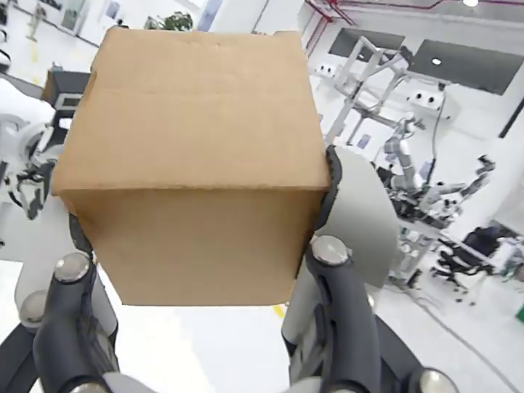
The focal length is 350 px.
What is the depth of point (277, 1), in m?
4.833
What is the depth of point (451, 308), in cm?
428.5
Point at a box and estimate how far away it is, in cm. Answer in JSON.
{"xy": [191, 171], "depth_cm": 9.9}
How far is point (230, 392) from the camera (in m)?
1.569
